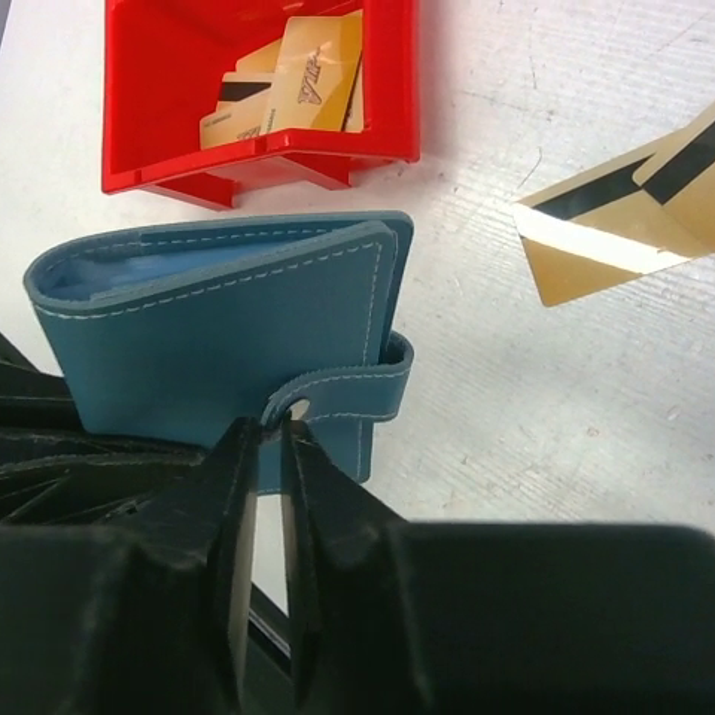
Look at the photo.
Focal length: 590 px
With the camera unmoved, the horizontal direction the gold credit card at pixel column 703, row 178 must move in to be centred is left.
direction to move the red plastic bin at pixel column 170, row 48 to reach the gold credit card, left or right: right
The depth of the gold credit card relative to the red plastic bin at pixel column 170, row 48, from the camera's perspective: closer.
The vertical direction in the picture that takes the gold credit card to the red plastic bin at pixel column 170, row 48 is up.
